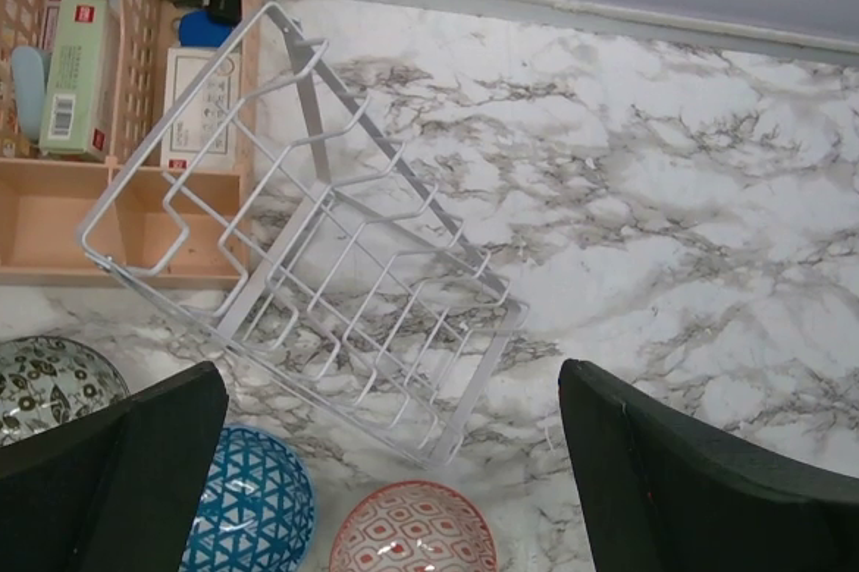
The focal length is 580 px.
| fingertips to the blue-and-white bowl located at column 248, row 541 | 33 centimeters |
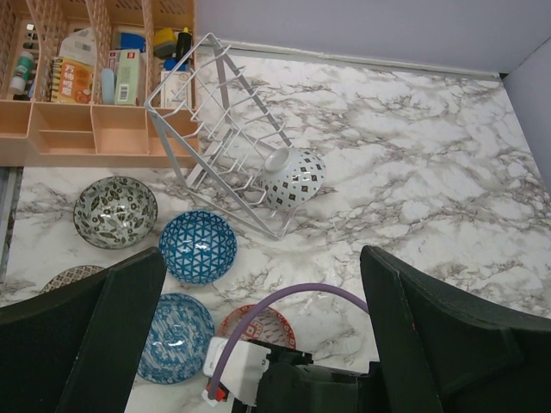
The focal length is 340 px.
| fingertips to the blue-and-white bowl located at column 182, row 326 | 42 centimeters |
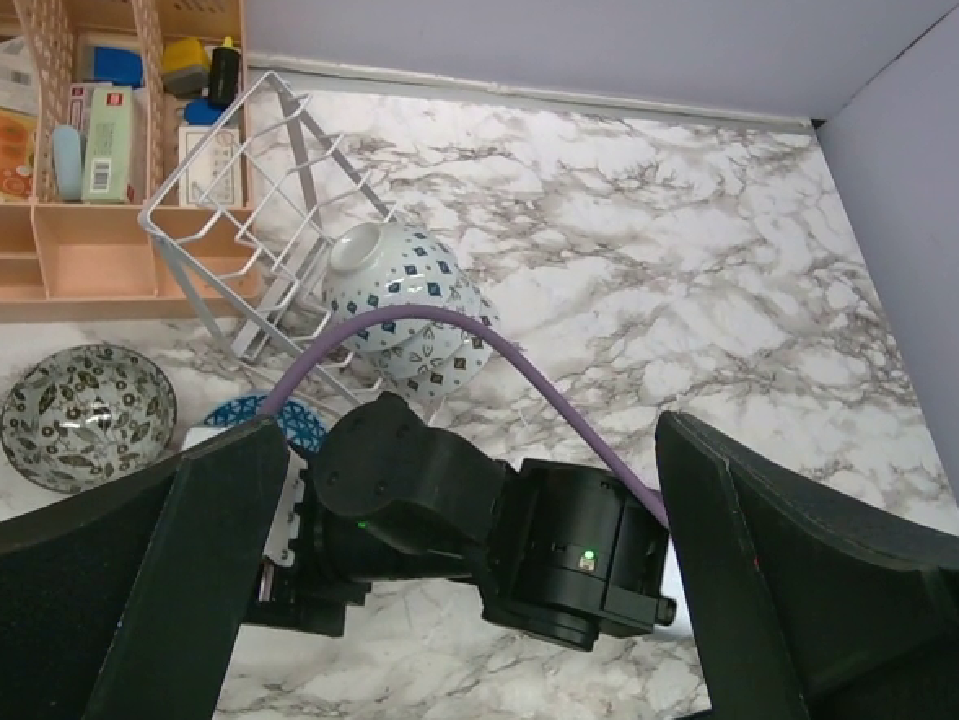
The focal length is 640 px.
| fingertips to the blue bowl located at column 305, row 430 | 42 centimeters |
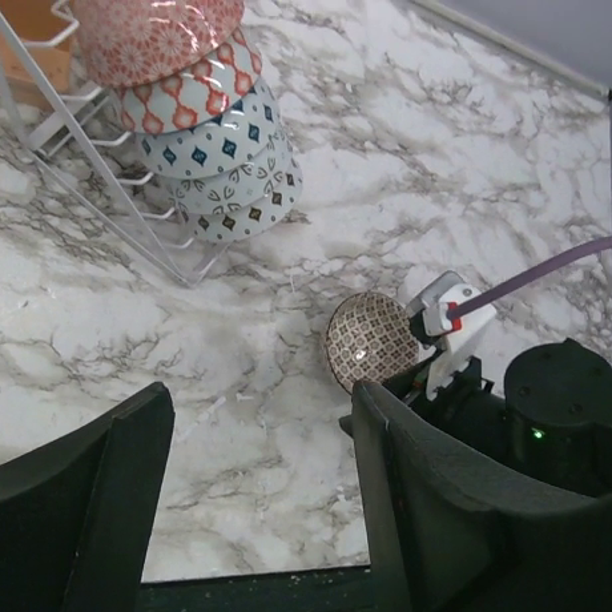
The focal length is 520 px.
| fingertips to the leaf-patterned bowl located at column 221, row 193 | 28 centimeters |
